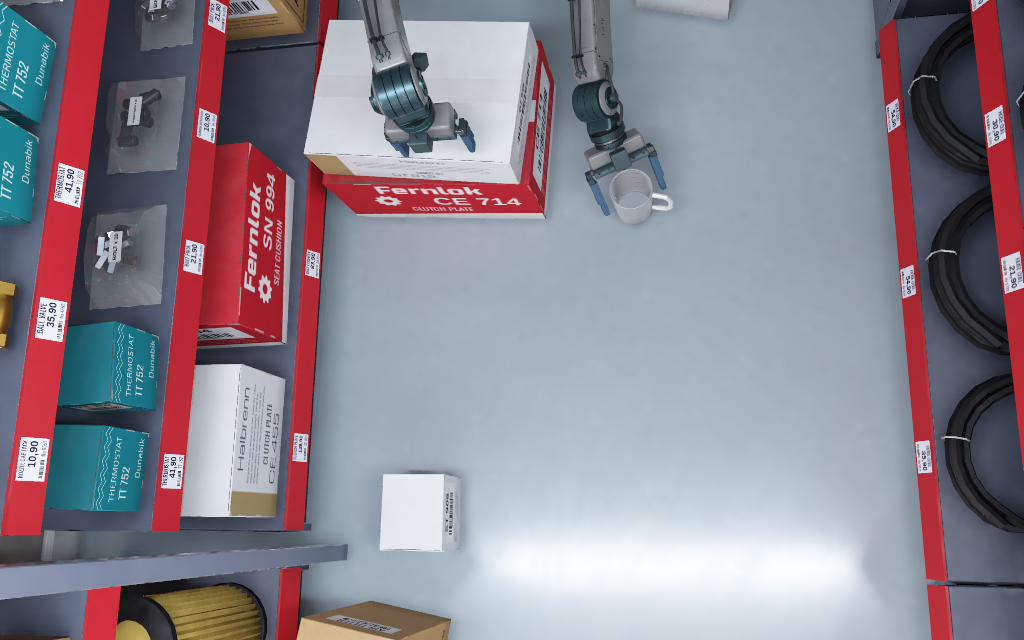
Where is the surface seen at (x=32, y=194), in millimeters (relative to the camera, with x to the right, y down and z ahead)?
(-621, -162, 1130)

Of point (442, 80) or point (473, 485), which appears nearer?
point (442, 80)

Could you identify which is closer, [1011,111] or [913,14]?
[1011,111]

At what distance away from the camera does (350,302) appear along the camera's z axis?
1885 mm

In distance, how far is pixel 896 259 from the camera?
65.96 inches

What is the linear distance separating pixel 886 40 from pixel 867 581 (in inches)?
38.98

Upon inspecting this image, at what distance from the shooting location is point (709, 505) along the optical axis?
164.5 centimetres

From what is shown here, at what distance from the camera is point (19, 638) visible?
1.15m

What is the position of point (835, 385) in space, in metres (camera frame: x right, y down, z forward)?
(0.610, 0.124, 1.647)

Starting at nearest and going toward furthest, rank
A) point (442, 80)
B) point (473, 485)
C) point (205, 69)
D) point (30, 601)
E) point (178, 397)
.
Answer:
point (30, 601) → point (178, 397) → point (205, 69) → point (442, 80) → point (473, 485)

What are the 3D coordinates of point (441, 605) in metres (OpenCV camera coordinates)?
(-0.138, 0.557, 1.704)

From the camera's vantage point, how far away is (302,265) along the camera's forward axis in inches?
67.93

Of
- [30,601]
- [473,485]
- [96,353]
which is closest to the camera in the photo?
[30,601]

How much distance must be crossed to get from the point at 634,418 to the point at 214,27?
1.05 meters

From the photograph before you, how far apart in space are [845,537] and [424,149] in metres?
1.02

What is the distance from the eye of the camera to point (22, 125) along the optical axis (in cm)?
116.2

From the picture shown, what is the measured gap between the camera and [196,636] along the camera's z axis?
137.5 centimetres

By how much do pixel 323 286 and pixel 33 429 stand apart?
0.88 m

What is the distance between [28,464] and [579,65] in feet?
3.62

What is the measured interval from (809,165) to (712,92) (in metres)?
0.25

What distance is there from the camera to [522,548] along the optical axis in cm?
169.7

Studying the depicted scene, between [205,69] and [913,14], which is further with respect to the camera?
[913,14]

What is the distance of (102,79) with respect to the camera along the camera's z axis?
152.7 centimetres
